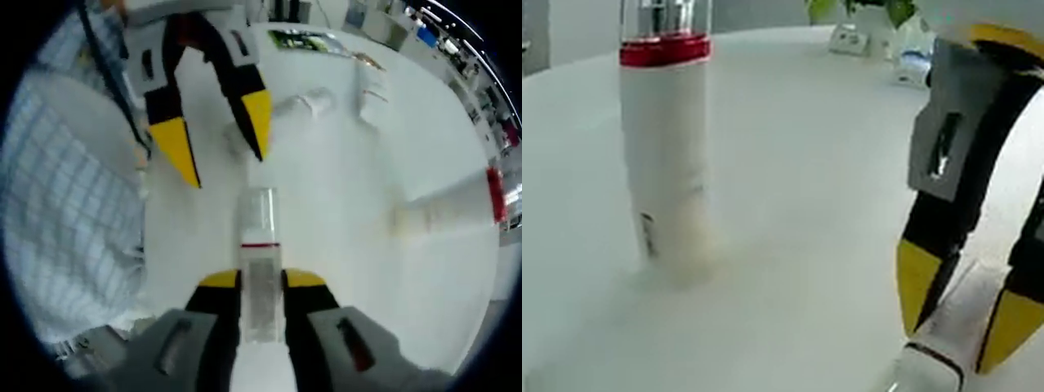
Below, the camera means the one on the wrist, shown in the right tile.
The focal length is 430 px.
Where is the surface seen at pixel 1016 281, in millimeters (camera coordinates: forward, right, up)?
(144, 89, -32)

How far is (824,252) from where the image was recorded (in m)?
0.259

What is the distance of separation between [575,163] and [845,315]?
1.028 feet

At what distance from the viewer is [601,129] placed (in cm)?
47.4

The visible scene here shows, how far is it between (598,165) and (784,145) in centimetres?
18.5

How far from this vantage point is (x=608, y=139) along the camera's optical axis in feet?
1.447

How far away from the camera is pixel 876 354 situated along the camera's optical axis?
186 mm

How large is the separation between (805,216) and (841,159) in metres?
0.111

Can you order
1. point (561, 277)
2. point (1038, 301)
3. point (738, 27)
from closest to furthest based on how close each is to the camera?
point (1038, 301) → point (561, 277) → point (738, 27)

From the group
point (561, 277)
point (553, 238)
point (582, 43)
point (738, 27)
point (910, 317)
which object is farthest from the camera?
point (738, 27)

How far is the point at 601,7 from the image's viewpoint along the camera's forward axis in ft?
7.922

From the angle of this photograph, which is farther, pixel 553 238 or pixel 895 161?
pixel 895 161

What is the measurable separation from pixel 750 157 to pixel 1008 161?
0.893 ft

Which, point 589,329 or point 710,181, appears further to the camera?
point 710,181

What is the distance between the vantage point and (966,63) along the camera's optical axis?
5.89 inches

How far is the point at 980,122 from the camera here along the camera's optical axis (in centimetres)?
15.1

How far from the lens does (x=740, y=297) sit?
0.733 ft

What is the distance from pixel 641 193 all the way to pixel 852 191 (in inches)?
6.89

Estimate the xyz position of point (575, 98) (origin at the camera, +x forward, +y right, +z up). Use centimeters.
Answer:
(62.0, -34.2, 16.0)

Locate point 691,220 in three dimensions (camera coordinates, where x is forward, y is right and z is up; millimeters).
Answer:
(222, -49, -12)

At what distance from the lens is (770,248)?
26.3 centimetres

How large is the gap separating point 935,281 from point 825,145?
0.268 metres

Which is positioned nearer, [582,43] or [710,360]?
[710,360]
